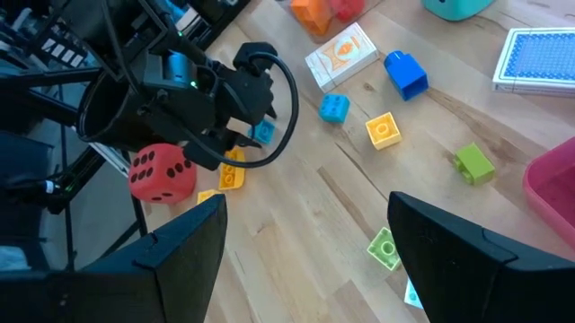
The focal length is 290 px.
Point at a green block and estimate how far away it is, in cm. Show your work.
Position in the image: (473, 165)
Edges: (460, 149), (487, 182)
Apparent size = √((487 - 460)² + (182 - 149)²) = 43 px
Real size ≈ 4.1 cm
Depth = focal length × real size / apparent size = 290 × 4.1 / 43 = 27.7 cm
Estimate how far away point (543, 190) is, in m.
0.267
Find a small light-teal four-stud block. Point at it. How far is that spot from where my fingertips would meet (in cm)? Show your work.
Where the fingertips would meet: at (314, 209), depth ≈ 10.9 cm
Small light-teal four-stud block: at (334, 108), depth ≈ 38.9 cm
Ahead = object depth - fingertip depth = 38.9 - 10.9 = 28.0 cm
Right of the fingertips ≈ 5.4 cm
Down from the fingertips ≈ -8.6 cm
Distance = √(ahead² + right² + down²) = √(28.0² + 5.4² + (-8.6)²) = 29.8 cm
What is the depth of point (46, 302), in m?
0.034
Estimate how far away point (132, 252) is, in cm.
6.4
